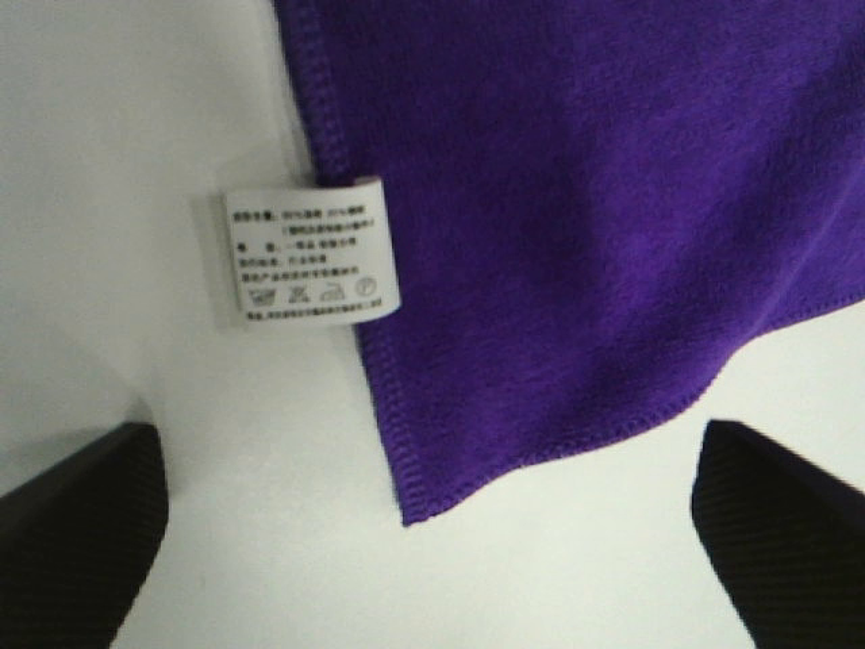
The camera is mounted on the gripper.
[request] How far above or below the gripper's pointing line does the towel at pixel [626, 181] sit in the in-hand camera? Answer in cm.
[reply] up by 4.5
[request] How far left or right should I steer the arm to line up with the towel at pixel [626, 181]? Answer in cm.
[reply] right by 4.2
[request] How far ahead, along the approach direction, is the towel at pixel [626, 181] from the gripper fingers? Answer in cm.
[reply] 3.9
